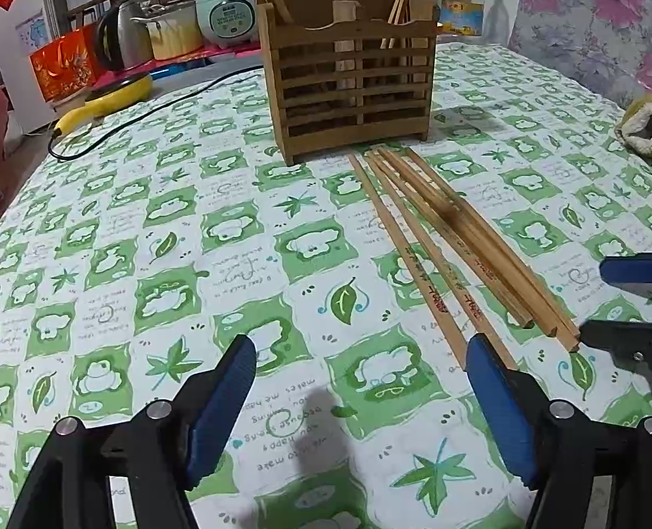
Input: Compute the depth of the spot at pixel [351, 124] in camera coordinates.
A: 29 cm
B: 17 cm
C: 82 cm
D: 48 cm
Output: A
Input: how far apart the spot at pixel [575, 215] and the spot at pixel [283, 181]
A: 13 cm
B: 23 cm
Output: B
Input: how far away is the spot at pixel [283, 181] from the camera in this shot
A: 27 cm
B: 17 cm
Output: A
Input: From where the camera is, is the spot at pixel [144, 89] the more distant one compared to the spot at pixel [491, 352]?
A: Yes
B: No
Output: A
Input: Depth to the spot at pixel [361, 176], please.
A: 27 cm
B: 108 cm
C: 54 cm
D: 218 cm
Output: A
